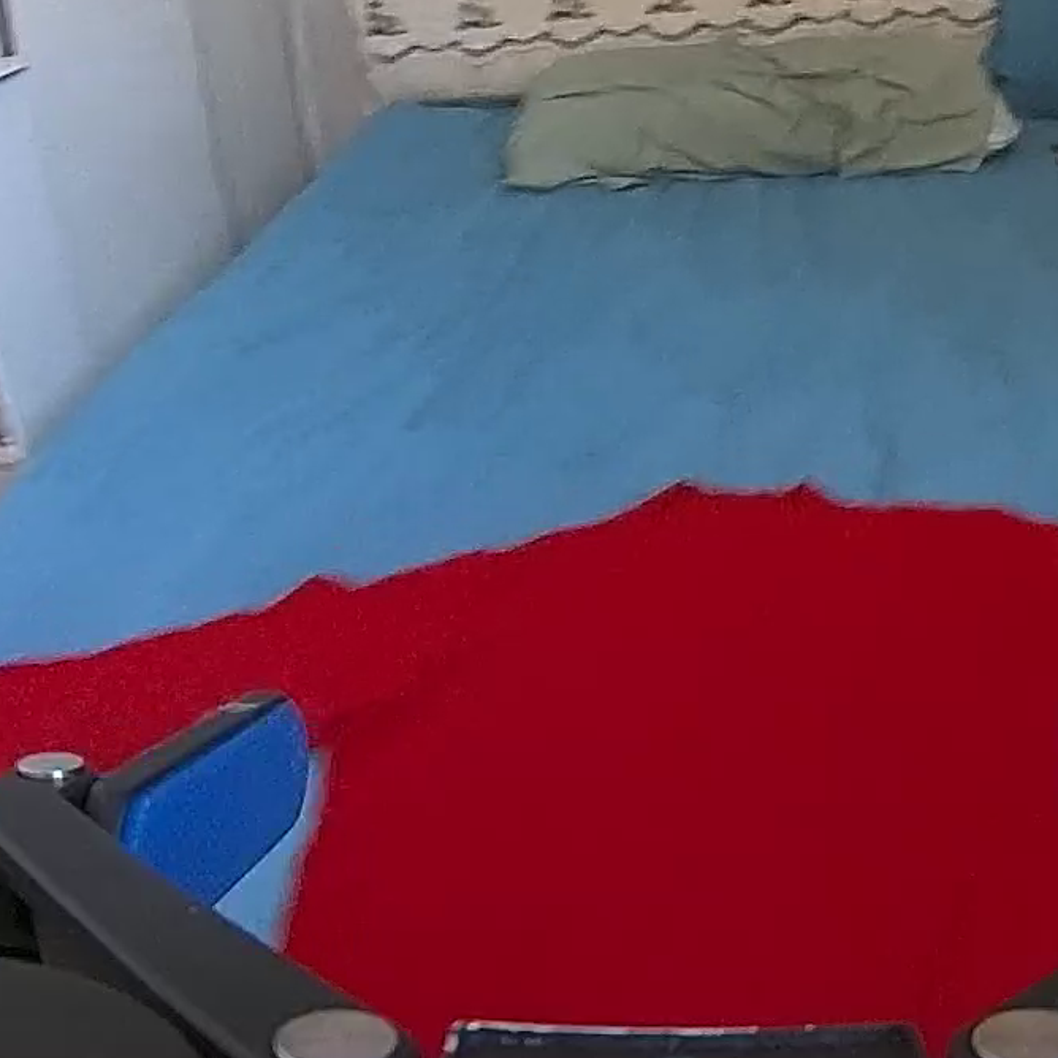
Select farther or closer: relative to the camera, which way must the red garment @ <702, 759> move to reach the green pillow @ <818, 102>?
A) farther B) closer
A
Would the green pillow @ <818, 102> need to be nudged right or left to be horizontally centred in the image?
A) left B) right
A
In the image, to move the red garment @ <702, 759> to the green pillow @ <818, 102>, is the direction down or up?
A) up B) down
A
